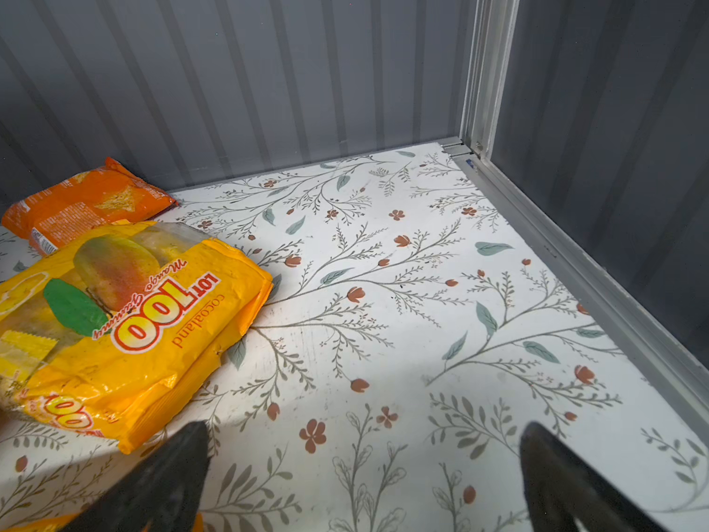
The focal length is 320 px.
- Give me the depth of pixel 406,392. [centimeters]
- approx. 20.5cm
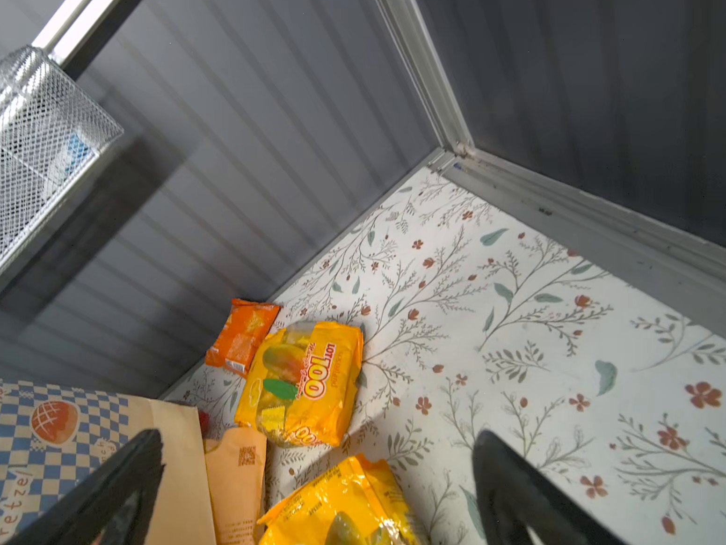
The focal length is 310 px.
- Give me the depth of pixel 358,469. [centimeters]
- approx. 27.1cm
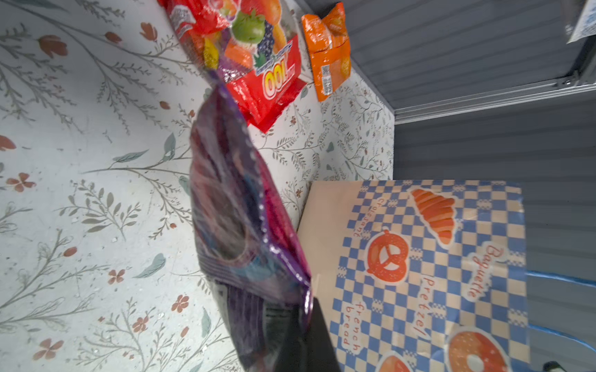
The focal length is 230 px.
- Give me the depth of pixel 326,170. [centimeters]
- approx. 46.4cm
